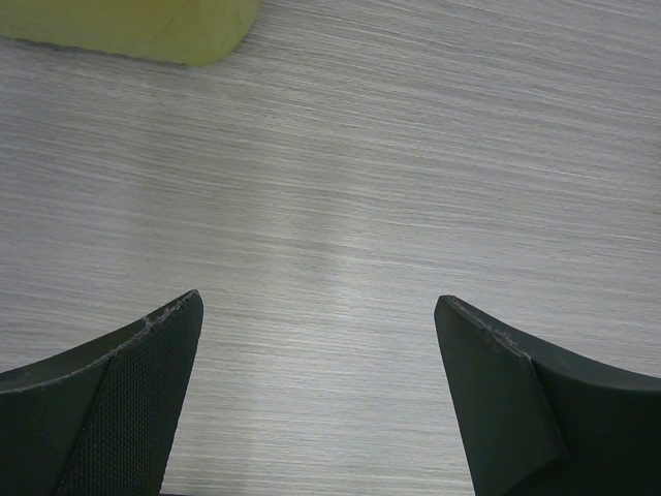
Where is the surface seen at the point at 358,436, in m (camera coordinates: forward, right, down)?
(0.361, 0.025, 0.167)

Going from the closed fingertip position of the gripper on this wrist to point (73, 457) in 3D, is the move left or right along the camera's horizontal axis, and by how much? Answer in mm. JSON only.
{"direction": "left", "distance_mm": 43}

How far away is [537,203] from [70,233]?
40.7 centimetres

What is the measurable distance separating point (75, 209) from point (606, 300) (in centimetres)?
48.4

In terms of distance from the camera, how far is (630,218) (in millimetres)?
388

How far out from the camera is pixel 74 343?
0.328 meters

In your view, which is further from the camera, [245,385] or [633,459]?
[245,385]

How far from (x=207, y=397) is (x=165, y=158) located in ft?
0.666

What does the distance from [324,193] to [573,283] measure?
252 millimetres

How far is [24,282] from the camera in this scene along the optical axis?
1.055ft

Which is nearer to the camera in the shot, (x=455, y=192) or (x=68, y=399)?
(x=68, y=399)

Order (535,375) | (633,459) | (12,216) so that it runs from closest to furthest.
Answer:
(633,459) → (535,375) → (12,216)

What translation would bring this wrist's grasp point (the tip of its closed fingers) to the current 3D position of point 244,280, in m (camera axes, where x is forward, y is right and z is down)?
(0.195, -0.071, 0.007)

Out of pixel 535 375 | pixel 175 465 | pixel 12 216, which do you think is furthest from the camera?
pixel 175 465

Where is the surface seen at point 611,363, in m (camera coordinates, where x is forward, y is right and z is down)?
(0.391, 0.273, 0.110)

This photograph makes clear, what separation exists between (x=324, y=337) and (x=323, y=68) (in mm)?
232

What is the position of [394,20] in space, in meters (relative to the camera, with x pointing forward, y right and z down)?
(0.353, 0.055, -0.202)

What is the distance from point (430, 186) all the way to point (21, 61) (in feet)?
1.141

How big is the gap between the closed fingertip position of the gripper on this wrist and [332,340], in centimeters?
21.5

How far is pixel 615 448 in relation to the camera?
0.061 m

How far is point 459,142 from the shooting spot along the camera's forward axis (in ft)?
1.194

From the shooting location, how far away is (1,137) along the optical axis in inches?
12.44

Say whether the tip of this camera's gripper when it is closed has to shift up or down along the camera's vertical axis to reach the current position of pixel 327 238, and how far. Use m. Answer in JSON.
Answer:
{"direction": "up", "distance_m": 0.029}

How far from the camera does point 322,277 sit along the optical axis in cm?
35.3

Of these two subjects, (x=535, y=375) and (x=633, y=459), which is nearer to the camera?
(x=633, y=459)

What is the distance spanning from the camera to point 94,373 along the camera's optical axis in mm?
78

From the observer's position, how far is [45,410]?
6.4 cm
